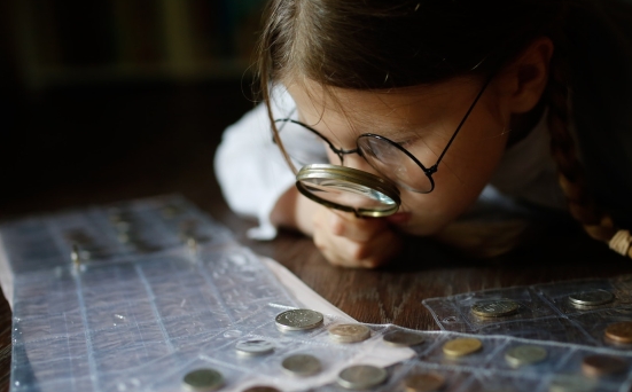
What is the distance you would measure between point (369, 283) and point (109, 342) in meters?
0.28

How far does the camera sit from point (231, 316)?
0.71m

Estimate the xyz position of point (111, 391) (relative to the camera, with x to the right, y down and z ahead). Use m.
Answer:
(-0.15, 0.14, 0.57)

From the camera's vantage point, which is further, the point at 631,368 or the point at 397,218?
the point at 397,218

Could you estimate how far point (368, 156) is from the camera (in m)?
0.73

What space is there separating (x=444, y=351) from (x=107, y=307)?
1.17ft

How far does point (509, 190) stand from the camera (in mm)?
972

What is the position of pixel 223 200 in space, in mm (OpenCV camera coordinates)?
(-158, 7, 1324)

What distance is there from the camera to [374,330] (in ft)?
2.13

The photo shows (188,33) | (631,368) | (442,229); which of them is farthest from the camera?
(188,33)

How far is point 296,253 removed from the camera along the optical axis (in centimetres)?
96

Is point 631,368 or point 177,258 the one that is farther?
point 177,258

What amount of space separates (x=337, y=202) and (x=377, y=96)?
149 mm

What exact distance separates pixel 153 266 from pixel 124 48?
7.60ft

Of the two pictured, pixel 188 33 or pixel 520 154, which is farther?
pixel 188 33

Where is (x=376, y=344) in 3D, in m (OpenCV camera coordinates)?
(0.05, 0.12, 0.62)

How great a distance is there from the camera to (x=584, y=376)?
0.52 m

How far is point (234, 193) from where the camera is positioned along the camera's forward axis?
3.86 feet

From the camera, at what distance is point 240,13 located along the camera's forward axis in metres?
2.87

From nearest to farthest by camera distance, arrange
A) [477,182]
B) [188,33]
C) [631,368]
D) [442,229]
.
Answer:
[631,368] < [477,182] < [442,229] < [188,33]

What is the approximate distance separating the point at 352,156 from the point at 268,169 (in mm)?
401

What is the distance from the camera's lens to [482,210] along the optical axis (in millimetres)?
1046

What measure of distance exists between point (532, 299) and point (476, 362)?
164mm
